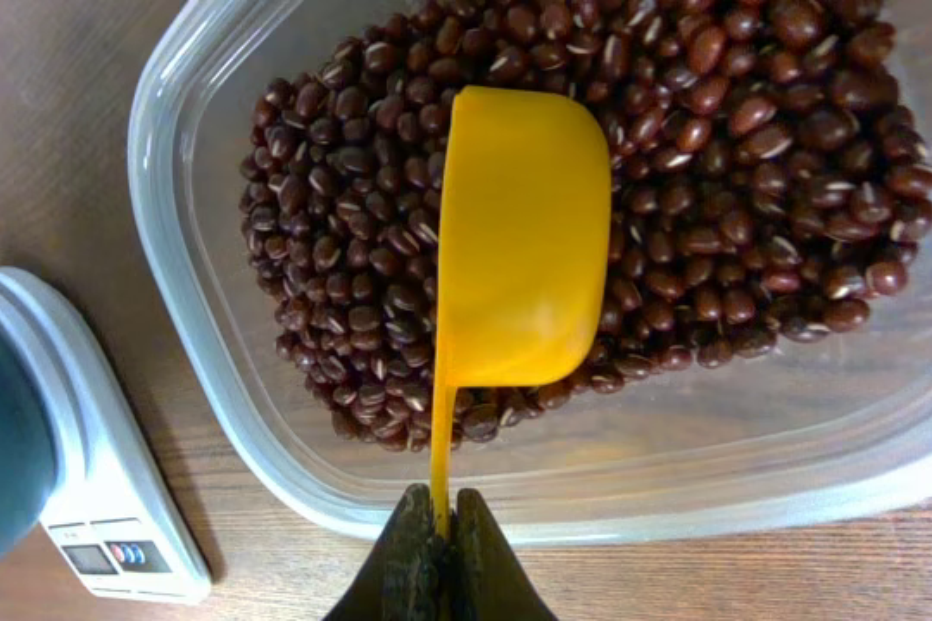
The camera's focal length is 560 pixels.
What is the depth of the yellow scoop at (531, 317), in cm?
10.7
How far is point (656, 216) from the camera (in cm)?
11.8
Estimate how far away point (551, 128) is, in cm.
10.5
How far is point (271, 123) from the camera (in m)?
0.133
